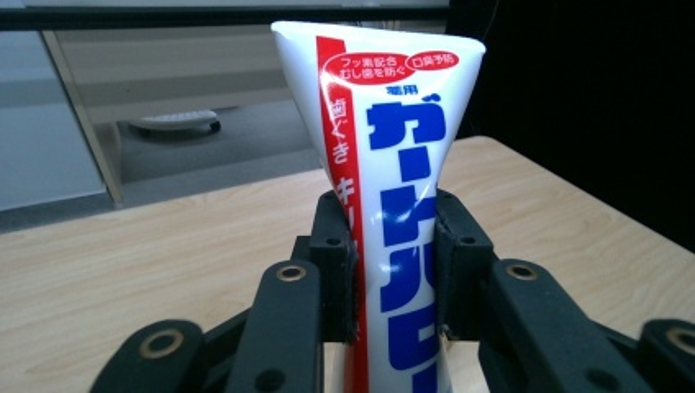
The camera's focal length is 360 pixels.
Input: Checking: how far is pixel [168, 103] from my camera right now? Tell me briefly.
Output: Pixel [168, 103] is at a depth of 127.3 cm.
Input: If I drew a straight line from pixel [377, 185] to the white toothpaste tube at [394, 203], how long would it be? Use a full sentence.
Output: The actual distance between pixel [377, 185] and the white toothpaste tube at [394, 203] is close to 0.6 cm.
Input: Estimate the distance from the camera to pixel [59, 95]. Tell me briefly.
Output: The distance from the camera to pixel [59, 95] is 108.5 cm.
